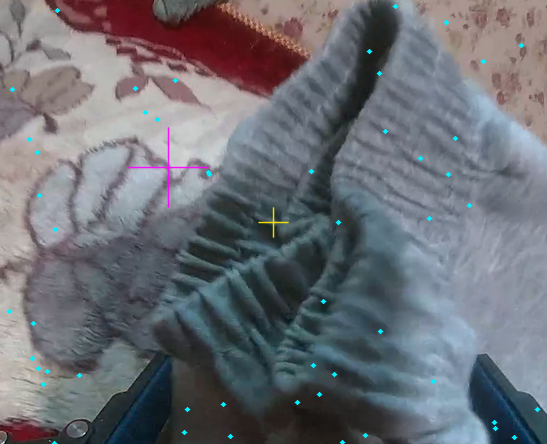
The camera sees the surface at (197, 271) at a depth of 92 millimetres.
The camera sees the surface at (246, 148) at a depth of 91 millimetres.
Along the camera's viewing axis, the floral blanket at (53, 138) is 164 millimetres out.
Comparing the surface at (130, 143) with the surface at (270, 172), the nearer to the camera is the surface at (270, 172).
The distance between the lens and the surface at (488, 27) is 341 millimetres.
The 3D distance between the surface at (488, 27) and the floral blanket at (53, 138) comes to 519 millimetres.
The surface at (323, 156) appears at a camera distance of 88 millimetres.
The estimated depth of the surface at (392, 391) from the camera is 59 millimetres.
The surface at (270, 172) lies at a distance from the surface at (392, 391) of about 63 millimetres.
